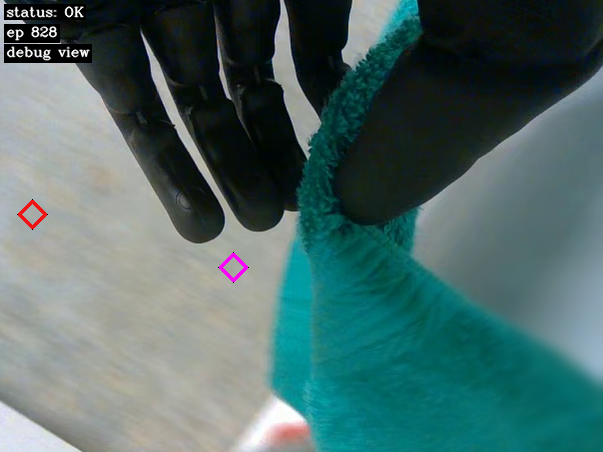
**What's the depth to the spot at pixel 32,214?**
542 millimetres.

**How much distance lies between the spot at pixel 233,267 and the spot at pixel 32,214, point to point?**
287 millimetres.

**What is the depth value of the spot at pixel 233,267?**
602 millimetres.

